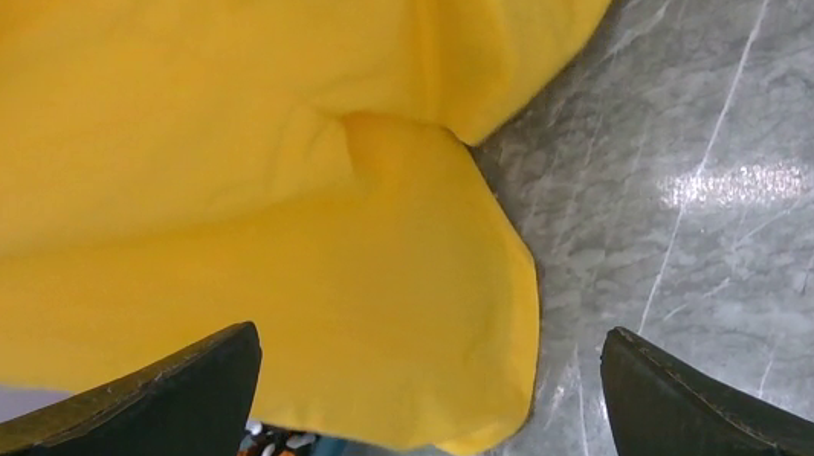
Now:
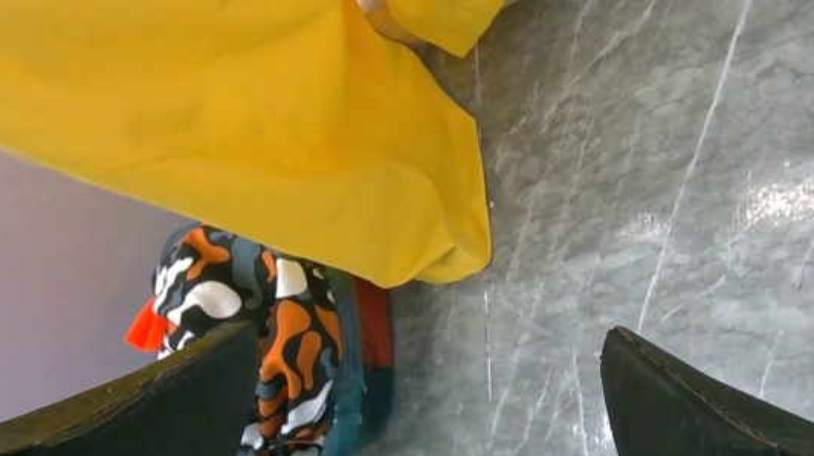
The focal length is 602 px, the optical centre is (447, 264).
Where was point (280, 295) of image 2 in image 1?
hidden
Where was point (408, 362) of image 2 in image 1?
hidden
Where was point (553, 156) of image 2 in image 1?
[559, 151]
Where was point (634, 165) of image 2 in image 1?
[642, 165]
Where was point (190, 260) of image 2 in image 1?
hidden
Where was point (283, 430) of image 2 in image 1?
hidden
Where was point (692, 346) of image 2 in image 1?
[694, 345]
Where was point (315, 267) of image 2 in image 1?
hidden
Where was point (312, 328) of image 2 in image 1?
hidden
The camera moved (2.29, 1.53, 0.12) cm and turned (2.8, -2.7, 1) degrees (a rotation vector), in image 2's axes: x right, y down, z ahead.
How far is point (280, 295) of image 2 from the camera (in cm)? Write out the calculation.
Match in image 1: hidden, so can't triangulate
Estimated depth ≈ 42.8 cm
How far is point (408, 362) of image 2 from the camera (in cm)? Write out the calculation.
Match in image 1: hidden, so can't triangulate
Estimated depth ≈ 51.7 cm
